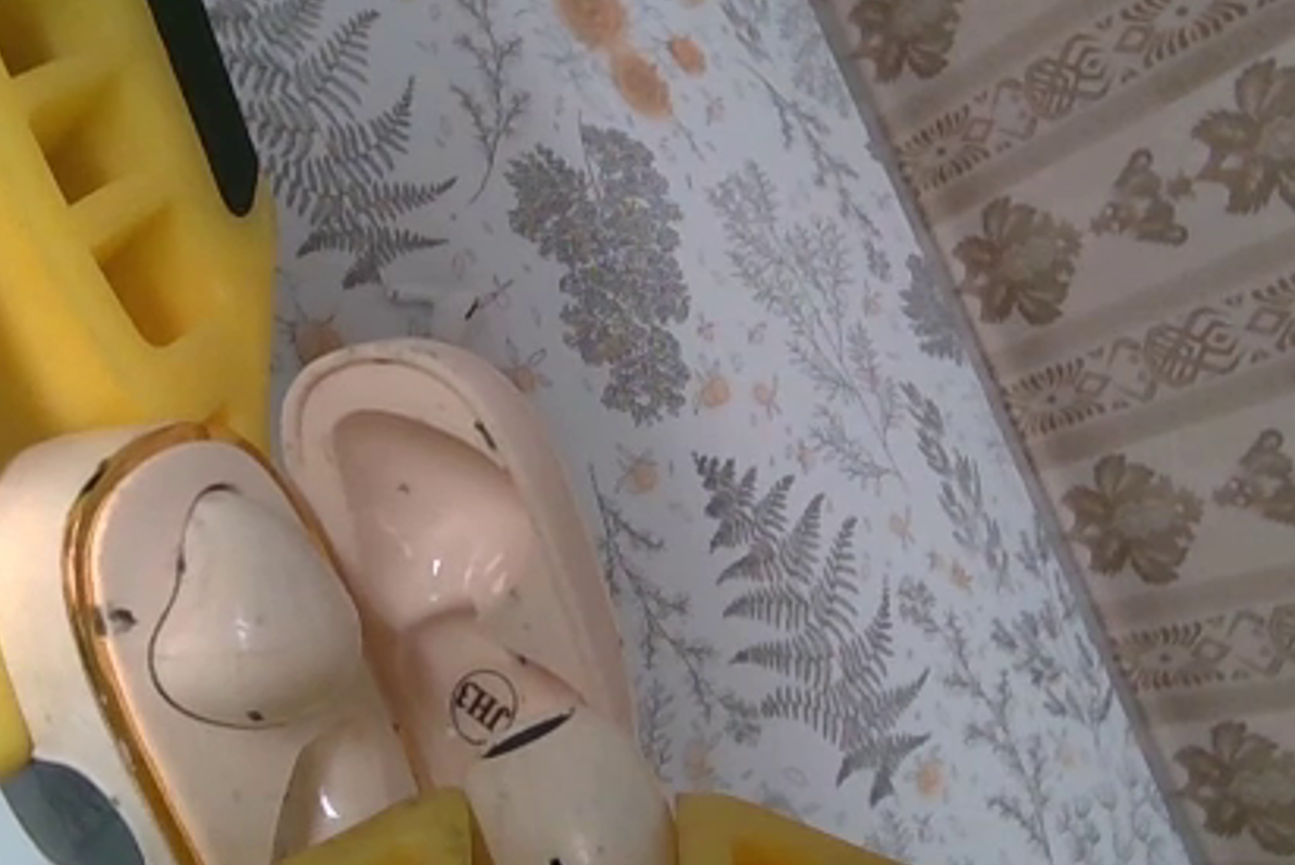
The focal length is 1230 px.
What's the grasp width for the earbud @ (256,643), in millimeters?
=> 15
